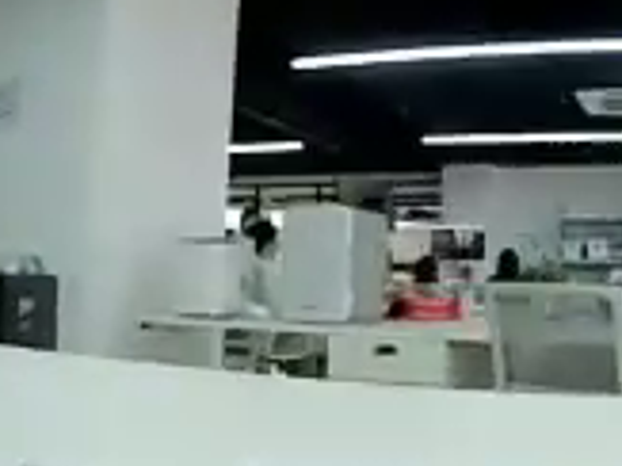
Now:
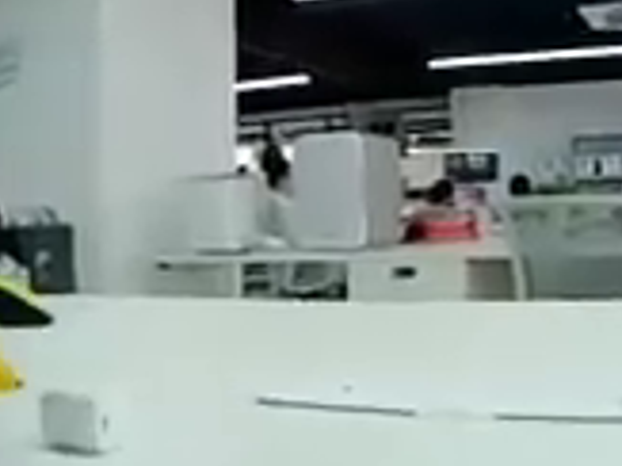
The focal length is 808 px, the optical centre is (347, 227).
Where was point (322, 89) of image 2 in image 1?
[314, 157]
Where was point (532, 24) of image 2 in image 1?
[528, 106]
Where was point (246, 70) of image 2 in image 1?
[240, 133]
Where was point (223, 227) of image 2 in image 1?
[207, 290]
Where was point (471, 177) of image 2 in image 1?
[457, 254]
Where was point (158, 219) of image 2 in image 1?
[143, 278]
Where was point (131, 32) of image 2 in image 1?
[130, 88]
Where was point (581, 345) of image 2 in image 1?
[558, 441]
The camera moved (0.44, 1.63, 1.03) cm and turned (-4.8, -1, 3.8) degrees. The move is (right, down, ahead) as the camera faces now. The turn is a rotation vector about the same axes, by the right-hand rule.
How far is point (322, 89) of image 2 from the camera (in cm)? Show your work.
Same point in image 1: (314, 157)
Lens distortion: small
Without the rotation = (314, 157) rotated by (4.8, 1, -3.8) degrees = (321, 90)
Parallax in x = 321 - 322 = -1 px, too small to triangulate
Depth ≈ 542.5 cm
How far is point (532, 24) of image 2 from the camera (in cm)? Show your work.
Same point in image 1: (528, 106)
Lens distortion: too large to triangulate
Depth ≈ 523.3 cm
